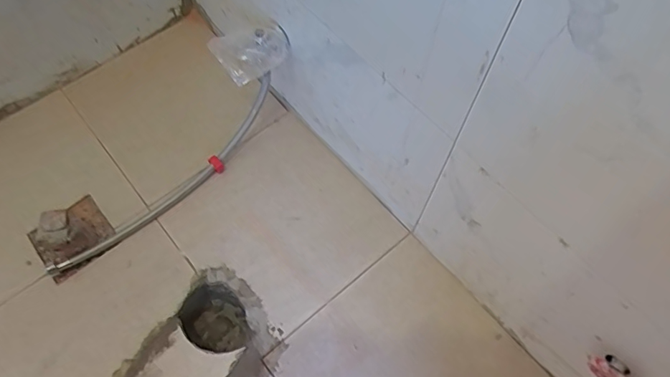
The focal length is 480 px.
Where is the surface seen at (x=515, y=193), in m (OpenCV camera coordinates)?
(0.174, 0.005, 0.468)

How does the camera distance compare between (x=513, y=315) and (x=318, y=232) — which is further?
(x=318, y=232)

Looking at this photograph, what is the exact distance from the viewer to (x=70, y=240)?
2.256 feet

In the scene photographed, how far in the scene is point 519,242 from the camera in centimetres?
51.1

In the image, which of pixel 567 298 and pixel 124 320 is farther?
pixel 124 320

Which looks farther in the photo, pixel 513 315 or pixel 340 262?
pixel 340 262

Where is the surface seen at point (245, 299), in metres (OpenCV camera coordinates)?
(-0.129, 0.160, 0.698)

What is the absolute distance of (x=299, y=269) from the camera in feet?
2.354

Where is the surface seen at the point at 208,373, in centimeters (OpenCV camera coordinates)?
(-17.2, 25.0, 65.6)

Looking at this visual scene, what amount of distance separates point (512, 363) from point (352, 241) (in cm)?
27.6

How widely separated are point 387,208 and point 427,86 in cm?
29.3

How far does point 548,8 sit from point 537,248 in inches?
10.19

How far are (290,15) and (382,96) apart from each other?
16.1 centimetres

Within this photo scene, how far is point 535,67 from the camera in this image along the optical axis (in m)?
0.355

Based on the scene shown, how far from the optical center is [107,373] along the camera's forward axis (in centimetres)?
66.4

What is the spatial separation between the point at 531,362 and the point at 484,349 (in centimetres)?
6.4

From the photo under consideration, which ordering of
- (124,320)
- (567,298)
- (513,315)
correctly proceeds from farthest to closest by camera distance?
(124,320), (513,315), (567,298)

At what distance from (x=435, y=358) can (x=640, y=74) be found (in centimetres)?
47.8

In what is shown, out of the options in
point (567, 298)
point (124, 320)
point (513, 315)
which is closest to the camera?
point (567, 298)

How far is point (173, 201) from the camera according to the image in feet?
2.481

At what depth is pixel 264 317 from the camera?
0.688 meters

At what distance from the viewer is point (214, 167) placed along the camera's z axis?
0.767m

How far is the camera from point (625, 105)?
1.026 ft
